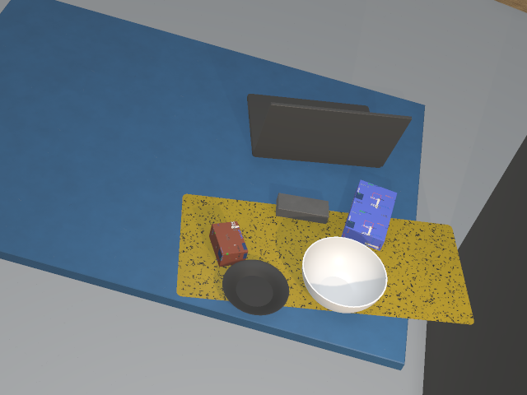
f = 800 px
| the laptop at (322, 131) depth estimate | 194 centimeters. |
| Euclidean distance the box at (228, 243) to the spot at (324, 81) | 73 centimeters. |
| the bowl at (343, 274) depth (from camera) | 182 centimeters. |
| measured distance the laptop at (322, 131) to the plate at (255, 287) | 43 centimeters. |
